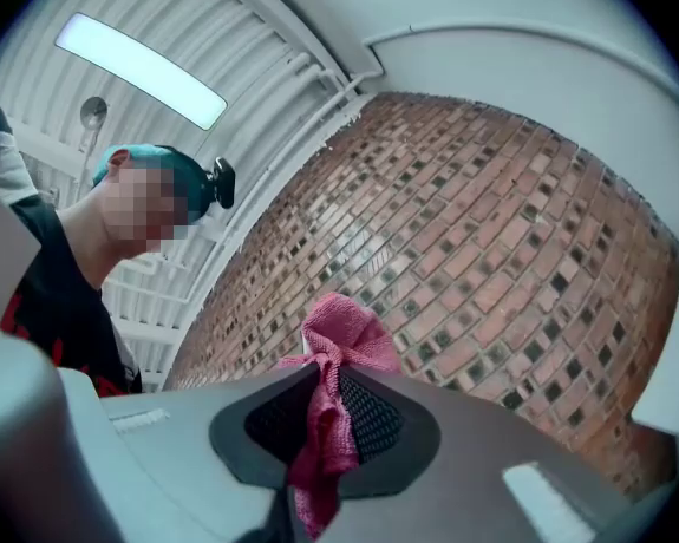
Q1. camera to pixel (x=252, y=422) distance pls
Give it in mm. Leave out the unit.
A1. 52

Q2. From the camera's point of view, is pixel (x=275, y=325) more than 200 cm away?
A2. No.

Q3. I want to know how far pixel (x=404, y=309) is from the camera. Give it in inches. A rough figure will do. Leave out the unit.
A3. 20

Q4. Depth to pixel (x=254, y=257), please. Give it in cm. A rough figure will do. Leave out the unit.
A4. 106

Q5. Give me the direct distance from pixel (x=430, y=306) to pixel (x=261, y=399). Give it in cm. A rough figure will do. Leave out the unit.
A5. 50

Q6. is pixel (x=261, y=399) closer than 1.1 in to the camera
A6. No.

